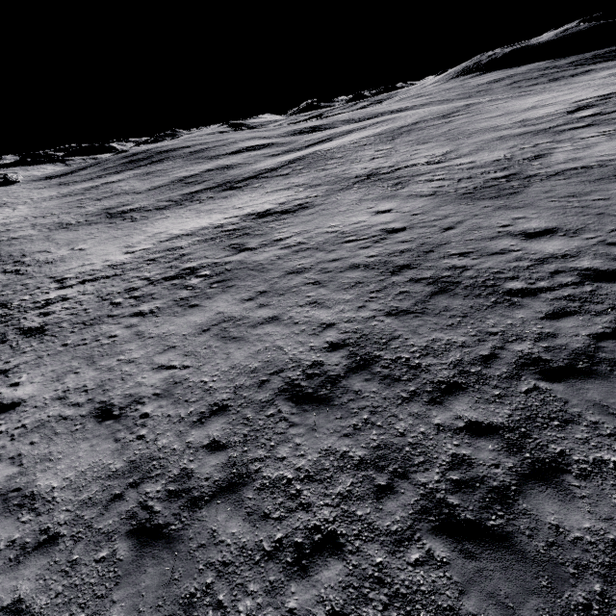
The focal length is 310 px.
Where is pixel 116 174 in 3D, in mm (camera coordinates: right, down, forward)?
(-48074, -33543, 77500)

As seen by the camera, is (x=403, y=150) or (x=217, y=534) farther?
(x=403, y=150)

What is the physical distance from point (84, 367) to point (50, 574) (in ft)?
23.1

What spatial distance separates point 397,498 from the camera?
5648 mm

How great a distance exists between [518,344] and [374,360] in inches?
139

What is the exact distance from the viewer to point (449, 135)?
29.2m

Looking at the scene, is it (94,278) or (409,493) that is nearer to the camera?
(409,493)

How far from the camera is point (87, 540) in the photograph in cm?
623

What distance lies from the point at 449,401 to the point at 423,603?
11.7 feet

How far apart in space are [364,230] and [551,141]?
47.2 ft

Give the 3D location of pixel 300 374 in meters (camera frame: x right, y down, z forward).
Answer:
(-0.20, 1.85, 8.54)

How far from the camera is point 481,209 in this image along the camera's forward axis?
45.9 ft

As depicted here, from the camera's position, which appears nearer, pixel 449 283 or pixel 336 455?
pixel 336 455

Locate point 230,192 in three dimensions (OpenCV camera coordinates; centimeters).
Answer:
(-888, -1329, 3528)

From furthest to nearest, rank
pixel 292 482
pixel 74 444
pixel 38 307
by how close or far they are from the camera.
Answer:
pixel 38 307 → pixel 74 444 → pixel 292 482

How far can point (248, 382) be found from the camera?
8.77 metres

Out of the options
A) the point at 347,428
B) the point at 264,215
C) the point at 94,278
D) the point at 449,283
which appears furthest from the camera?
the point at 264,215

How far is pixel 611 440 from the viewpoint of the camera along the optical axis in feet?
18.2

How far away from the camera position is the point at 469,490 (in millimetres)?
5480

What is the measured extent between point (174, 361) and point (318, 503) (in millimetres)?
6793

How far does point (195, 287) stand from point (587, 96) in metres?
39.2

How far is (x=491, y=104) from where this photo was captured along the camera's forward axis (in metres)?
39.5

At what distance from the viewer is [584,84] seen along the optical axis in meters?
38.0
